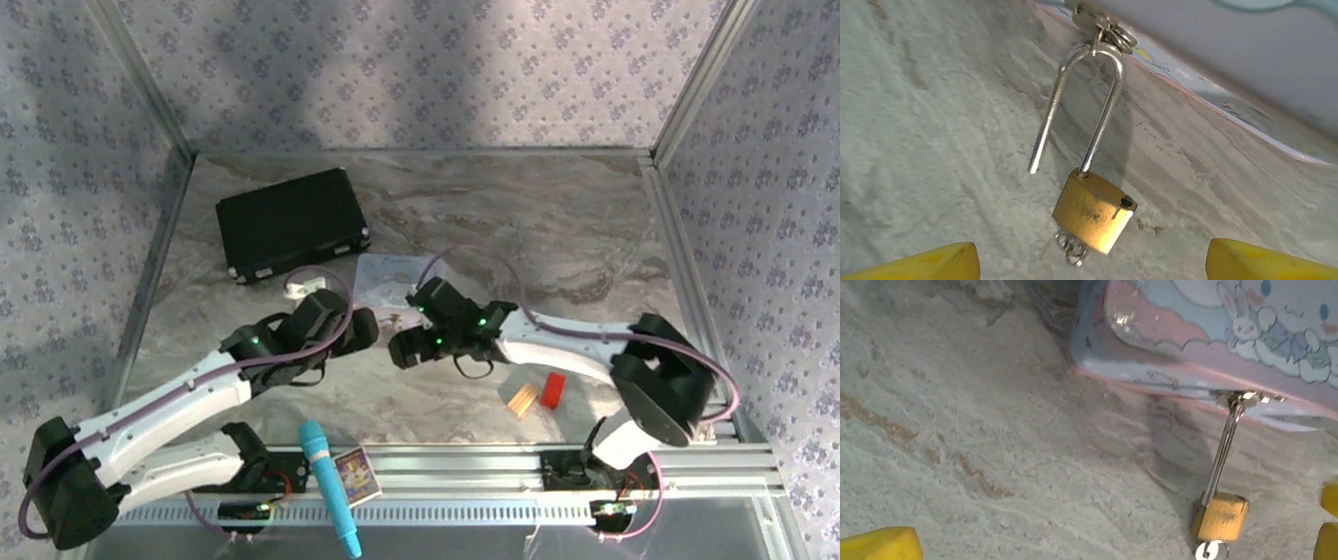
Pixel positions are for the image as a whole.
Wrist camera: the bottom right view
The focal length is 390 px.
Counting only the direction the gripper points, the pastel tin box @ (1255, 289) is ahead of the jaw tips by 11cm.
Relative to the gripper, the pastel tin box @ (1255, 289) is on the right.
